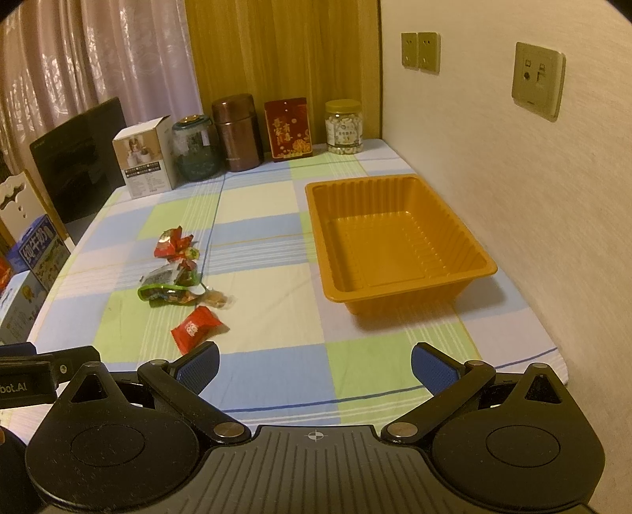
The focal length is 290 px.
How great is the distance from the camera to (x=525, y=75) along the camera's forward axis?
23.5cm

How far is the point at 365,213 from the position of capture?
1.698 ft

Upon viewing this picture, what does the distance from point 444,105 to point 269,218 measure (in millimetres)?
404

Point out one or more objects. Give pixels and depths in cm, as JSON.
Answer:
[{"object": "wall", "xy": [552, 198], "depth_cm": 26.7}, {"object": "green packet", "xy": [166, 293], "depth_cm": 39.4}, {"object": "orange tray", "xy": [339, 295], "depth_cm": 30.7}, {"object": "red candy packet", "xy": [195, 327], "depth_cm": 34.2}]

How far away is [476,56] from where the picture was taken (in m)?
0.31

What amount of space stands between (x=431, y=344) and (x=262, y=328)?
0.21 metres

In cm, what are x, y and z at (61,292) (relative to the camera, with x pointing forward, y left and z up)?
(43.9, 51.4, -3.7)

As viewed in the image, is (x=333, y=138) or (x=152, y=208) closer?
(x=152, y=208)

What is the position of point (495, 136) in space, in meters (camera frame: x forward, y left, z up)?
(0.345, -0.270, 0.205)

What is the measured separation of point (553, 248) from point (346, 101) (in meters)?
0.62

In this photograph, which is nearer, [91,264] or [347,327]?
[347,327]

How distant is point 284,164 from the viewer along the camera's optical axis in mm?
724

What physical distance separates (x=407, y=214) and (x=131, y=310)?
19.68 inches

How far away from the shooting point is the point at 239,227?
0.54m

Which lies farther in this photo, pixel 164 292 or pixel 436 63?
pixel 436 63

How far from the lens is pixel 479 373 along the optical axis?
79 mm

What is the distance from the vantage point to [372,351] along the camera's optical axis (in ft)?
1.07

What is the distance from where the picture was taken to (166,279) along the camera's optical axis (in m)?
0.40
